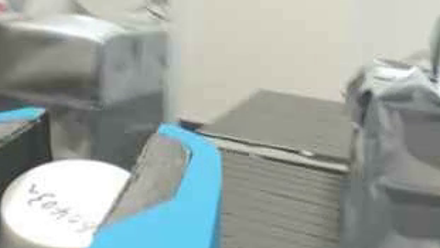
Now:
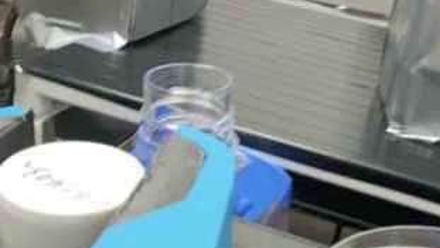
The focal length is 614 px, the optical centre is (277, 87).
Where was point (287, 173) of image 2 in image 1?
out of view
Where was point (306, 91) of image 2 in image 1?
out of view
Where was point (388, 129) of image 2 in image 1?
out of view
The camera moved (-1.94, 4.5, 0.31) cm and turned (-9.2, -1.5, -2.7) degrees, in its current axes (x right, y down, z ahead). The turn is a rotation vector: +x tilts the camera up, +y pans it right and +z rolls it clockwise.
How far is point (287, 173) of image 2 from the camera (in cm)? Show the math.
In image 1: out of view, so can't triangulate
Depth: about 27.5 cm
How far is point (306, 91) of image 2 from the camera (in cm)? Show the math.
In image 1: out of view, so can't triangulate
Depth: about 33.7 cm
